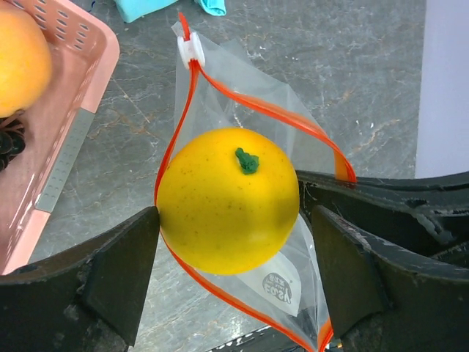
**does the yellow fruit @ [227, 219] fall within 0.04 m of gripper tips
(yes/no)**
Yes

